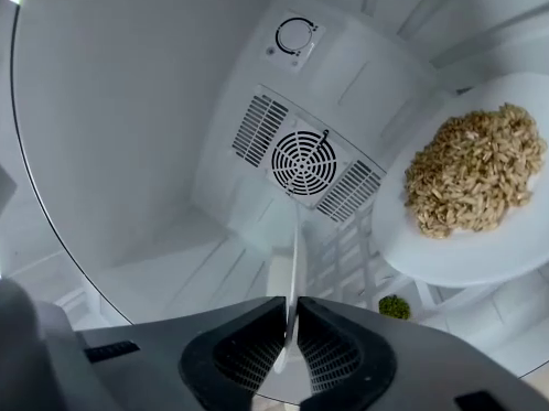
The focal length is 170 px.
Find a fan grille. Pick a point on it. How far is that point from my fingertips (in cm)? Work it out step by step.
Where the fingertips would meet: at (278, 295), depth ≈ 10.7 cm
Fan grille: at (303, 161), depth ≈ 19.4 cm
Ahead = object depth - fingertip depth = 19.4 - 10.7 = 8.7 cm
Right of the fingertips ≈ 2.5 cm
Down from the fingertips ≈ -12.0 cm
Distance = √(ahead² + right² + down²) = √(8.7² + 2.5² + (-12.0)²) = 15.0 cm
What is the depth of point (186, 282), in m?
0.195
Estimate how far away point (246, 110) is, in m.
0.186
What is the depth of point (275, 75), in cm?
15.7
